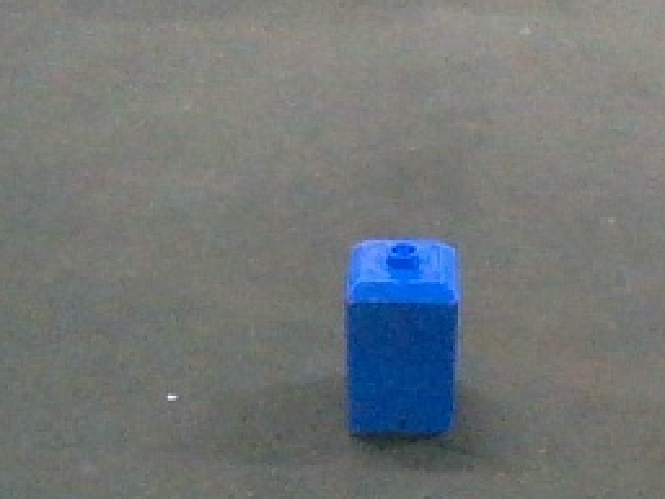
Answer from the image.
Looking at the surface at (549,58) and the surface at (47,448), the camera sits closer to the surface at (47,448).
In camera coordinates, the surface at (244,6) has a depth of 106.2 cm.
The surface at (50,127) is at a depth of 77.6 cm.
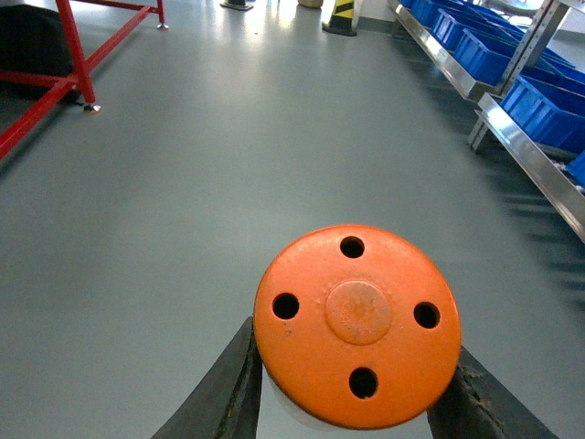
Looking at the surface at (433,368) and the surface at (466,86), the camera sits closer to the surface at (433,368).
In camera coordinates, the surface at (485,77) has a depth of 202.7 cm.
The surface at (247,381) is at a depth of 7.0 cm.
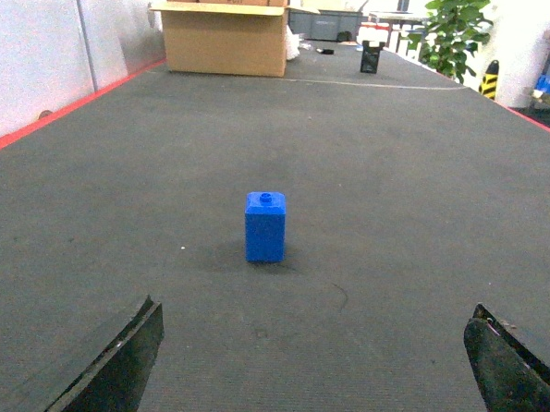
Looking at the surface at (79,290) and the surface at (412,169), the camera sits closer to the surface at (79,290).
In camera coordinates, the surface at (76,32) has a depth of 106.8 cm.
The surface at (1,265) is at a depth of 43.5 cm.
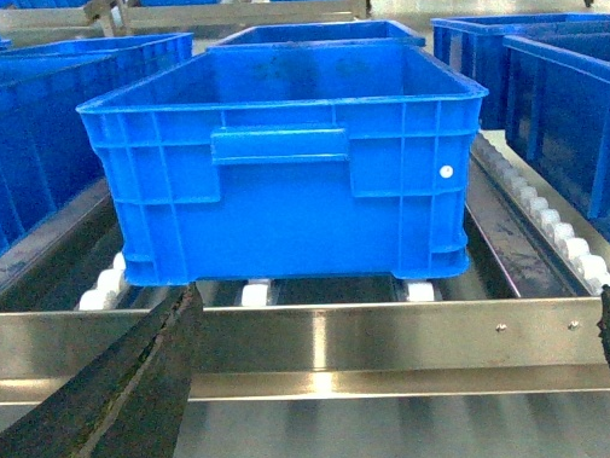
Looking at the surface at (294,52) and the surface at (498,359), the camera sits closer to the surface at (498,359).
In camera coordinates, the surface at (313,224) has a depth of 39.7 cm.
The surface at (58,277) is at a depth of 51.3 cm.
